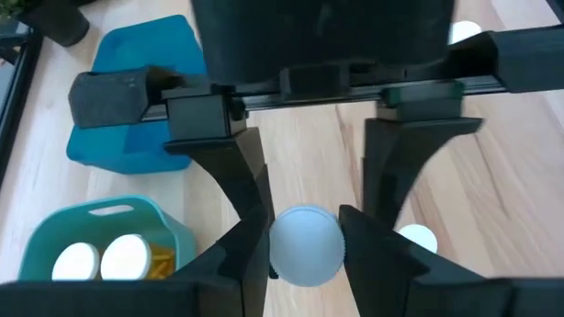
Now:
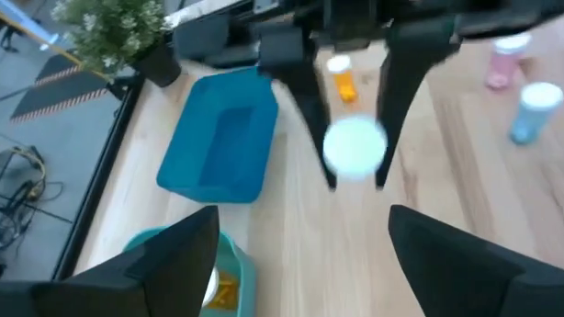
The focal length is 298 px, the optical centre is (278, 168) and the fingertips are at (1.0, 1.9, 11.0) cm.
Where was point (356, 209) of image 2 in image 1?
[295, 154]
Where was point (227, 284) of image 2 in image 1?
[164, 258]
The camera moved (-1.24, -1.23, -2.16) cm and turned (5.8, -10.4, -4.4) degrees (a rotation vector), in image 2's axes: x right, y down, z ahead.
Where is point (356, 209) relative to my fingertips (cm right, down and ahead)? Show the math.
Same point in image 1: (295, 154)
Lens distortion: too large to triangulate
Depth ≈ 32.6 cm
Right of the camera = (x - centre x) · depth / focal length = (356 - 278) · 32.6 / 298 = 8.5 cm
Down from the camera = (y - centre y) · depth / focal length = (209 - 168) · 32.6 / 298 = 4.5 cm
Offset = (right, down, depth) - fingertips = (8.5, 4.5, 32.6) - (1.0, 1.9, 11.0) = (7.5, 2.6, 21.6) cm
Between the fingers? no
